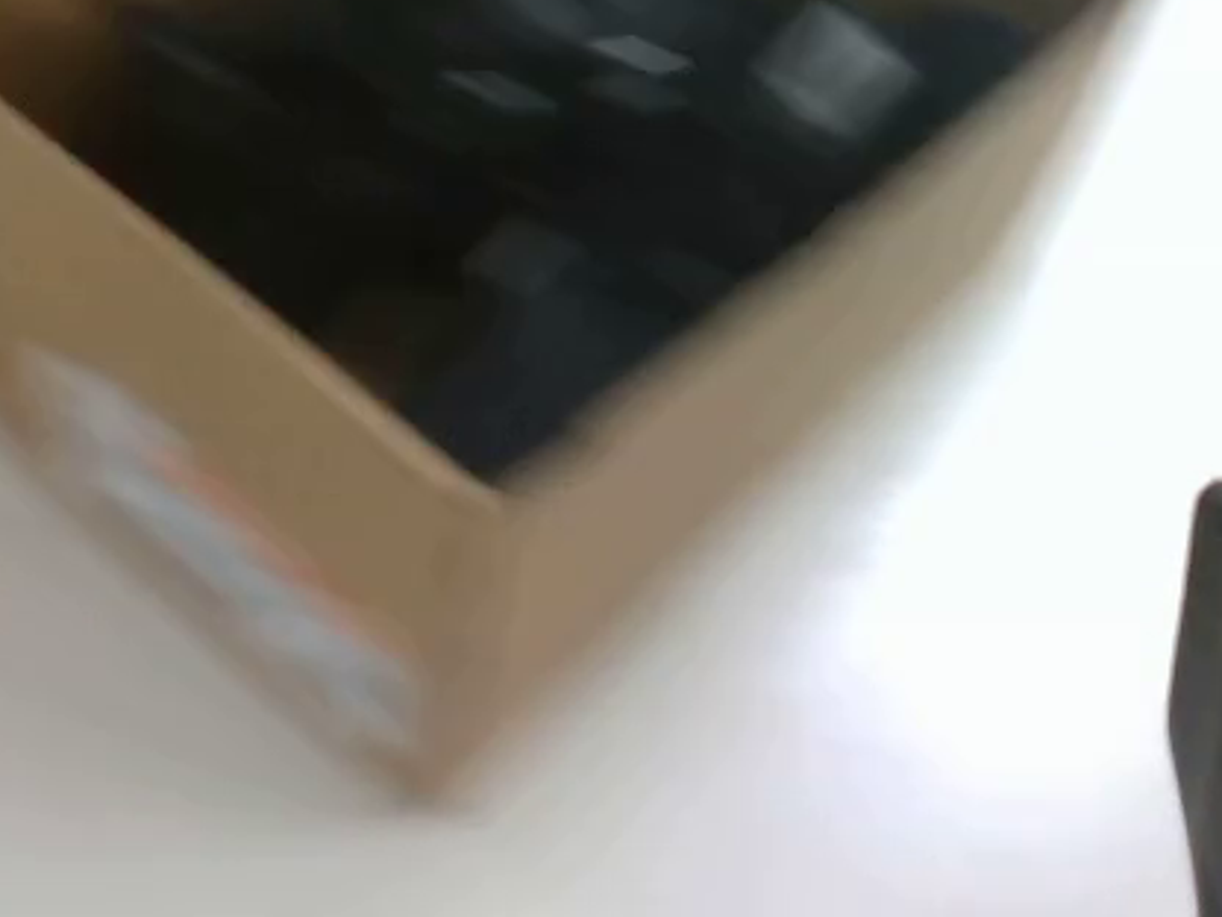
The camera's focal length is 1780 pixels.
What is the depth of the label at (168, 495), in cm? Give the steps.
Actual size ~ 13.0 cm
Endpoints: (30, 367), (416, 725)
Size in pixels = sqrt((416 - 30)**2 + (725 - 367)**2) = 526 px
Distance = focal length * actual size / size in pixels = 1780 * 13.0 / 526 = 44.0 cm
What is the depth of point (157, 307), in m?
0.379
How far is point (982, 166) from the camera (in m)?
0.483
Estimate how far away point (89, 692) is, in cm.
44.0
